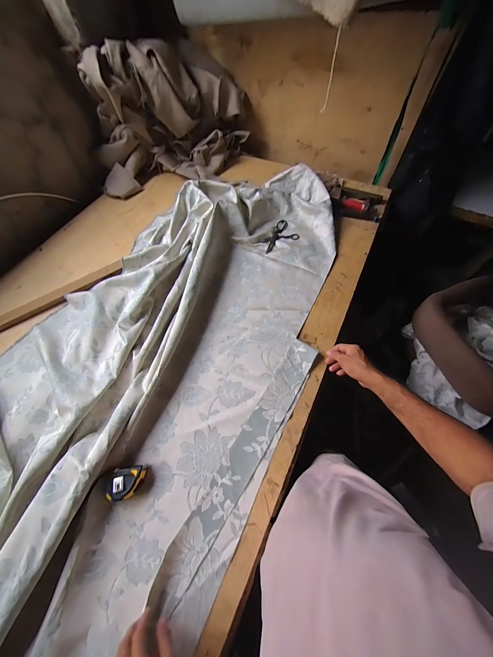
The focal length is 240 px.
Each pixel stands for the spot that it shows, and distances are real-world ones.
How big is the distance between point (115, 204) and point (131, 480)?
1.118 metres

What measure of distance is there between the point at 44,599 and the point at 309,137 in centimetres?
175.0

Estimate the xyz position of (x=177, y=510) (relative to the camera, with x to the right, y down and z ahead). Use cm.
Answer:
(-16.4, 42.9, 55.6)

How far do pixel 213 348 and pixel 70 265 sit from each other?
26.97 inches

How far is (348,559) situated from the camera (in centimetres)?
25.4

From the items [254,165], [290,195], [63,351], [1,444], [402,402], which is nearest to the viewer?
[402,402]

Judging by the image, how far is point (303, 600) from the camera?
27.0 centimetres

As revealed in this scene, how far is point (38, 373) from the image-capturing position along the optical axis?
0.717 m

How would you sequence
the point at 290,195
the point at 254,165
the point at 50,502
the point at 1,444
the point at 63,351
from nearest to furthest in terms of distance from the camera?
the point at 50,502 → the point at 1,444 → the point at 63,351 → the point at 290,195 → the point at 254,165

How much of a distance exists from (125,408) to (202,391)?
199 millimetres

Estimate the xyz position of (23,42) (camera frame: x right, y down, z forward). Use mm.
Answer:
(-764, -979, 807)

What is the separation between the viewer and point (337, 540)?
0.288m

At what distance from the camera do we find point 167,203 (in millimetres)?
1068

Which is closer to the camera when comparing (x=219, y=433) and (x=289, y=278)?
(x=219, y=433)

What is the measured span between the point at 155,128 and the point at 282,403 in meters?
1.281

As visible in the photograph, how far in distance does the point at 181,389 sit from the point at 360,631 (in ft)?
1.880

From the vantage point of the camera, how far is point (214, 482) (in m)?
0.580

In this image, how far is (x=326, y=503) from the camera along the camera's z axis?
41.1 cm

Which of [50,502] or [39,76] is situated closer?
[50,502]

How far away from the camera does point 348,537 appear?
0.281 m

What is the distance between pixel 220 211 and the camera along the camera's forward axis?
89.3 centimetres

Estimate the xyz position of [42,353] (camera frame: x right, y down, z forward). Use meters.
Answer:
(-0.634, 0.078, 0.734)

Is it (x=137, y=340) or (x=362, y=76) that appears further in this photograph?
(x=362, y=76)
